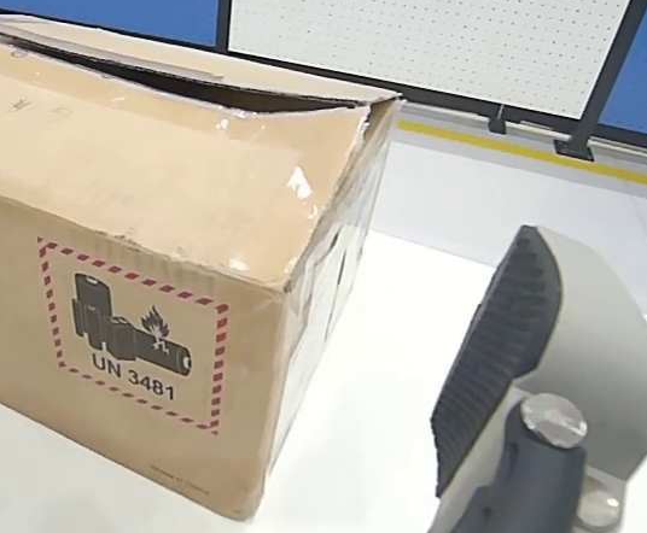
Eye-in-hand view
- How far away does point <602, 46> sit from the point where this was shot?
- Maybe 86.7 inches.
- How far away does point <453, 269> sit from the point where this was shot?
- Maybe 21.2 inches.
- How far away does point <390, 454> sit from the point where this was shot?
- Maybe 14.9 inches.
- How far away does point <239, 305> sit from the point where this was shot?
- Maybe 9.2 inches.
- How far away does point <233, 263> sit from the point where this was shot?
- Maybe 9.0 inches.
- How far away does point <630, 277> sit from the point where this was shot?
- Maybe 67.7 inches.
